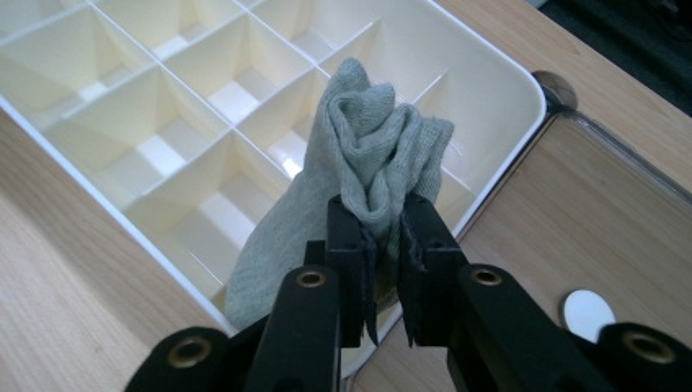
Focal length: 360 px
### Taking the spot at (475, 285) as the reference, how far behind it is the spot at (343, 206) in depth? Answer in meters.
Roughly 0.028 m farther from the camera.

### Does the spot at (28, 124) appear closer to the camera than the bunched grey-green sock @ (371, 154) in this picture?
no

### So how far away from us is the spot at (314, 275) in this picture? Answer in meters.
Estimated at 0.069 m.

### Does the spot at (54, 265) sit beyond the 0.3 m mark from the camera?
no

### Give me the range from the camera to the spot at (363, 182). Answer in meters.
0.095 m, roughly.

